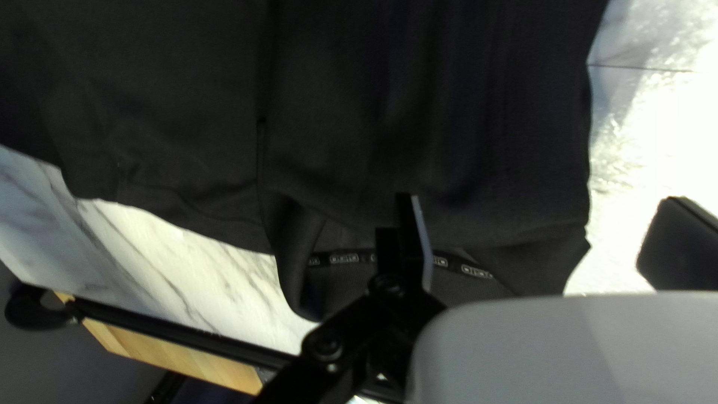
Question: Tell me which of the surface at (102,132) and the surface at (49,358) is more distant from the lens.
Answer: surface at (49,358)

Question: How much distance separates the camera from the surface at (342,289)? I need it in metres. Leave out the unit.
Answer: 0.280

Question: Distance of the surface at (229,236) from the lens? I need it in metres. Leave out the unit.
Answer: 0.296

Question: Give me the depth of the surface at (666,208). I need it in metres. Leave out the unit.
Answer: 0.135

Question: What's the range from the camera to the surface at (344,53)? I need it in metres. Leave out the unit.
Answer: 0.171

